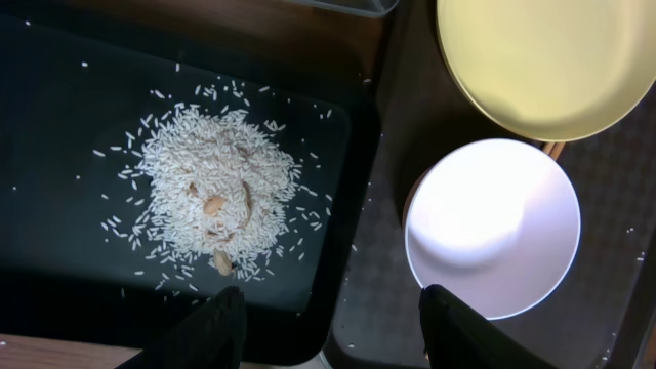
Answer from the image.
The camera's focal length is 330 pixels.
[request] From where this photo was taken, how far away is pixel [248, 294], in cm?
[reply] About 24.6 cm
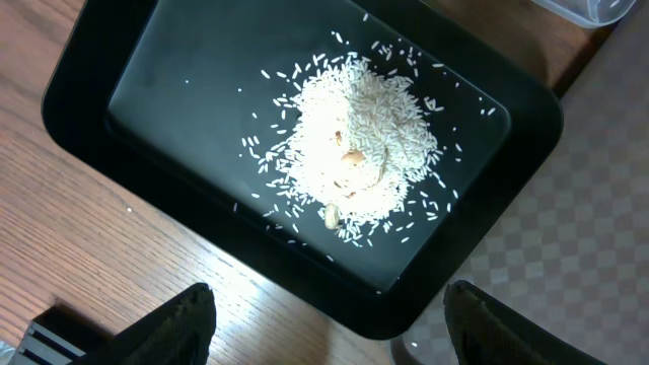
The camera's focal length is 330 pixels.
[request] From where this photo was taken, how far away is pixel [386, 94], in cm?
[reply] About 21.9 cm
